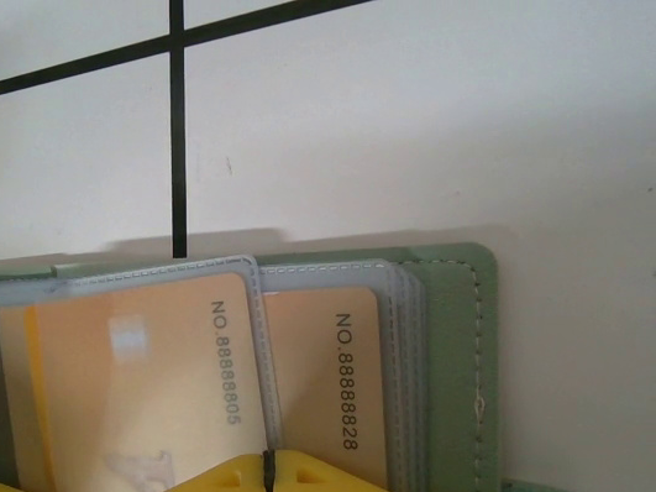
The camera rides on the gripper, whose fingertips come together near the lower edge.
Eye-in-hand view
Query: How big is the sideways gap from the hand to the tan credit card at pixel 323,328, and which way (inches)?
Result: right: 0.4 inches
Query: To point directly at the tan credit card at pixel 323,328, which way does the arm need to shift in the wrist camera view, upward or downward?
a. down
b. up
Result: b. up
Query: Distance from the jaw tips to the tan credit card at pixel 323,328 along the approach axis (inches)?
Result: 0.4 inches
